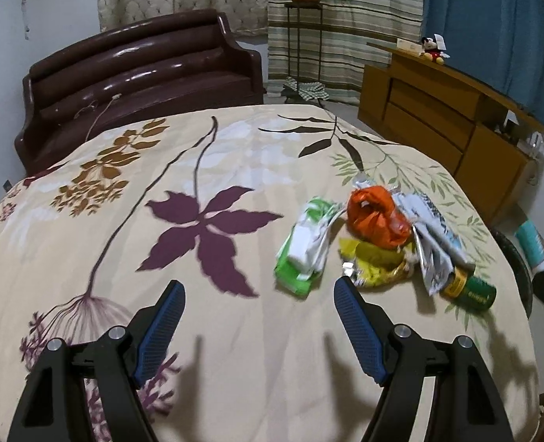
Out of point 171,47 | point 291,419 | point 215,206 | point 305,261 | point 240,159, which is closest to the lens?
point 291,419

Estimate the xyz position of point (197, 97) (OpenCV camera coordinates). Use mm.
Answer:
(-498, -842, 1433)

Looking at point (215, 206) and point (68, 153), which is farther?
point (68, 153)

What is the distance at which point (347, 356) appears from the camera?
13.2cm

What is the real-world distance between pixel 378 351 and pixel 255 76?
6.196ft

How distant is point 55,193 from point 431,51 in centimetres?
184.1

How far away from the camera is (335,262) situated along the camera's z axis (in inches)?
7.19

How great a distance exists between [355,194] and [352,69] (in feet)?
7.138

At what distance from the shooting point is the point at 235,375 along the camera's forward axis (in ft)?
0.405

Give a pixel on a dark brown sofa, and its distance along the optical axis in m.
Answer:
[145, 71], 1.462 m

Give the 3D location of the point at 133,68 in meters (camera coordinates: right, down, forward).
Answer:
(-1.113, -1.256, 1.436)

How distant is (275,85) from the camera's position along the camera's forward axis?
205.9 cm

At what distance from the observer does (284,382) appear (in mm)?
121

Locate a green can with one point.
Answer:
(471, 290)

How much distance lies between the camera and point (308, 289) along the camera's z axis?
0.166m

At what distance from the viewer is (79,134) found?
1.058 m

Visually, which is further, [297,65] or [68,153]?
[297,65]

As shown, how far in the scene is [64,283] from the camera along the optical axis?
6.03 inches

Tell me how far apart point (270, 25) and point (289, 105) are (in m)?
2.006
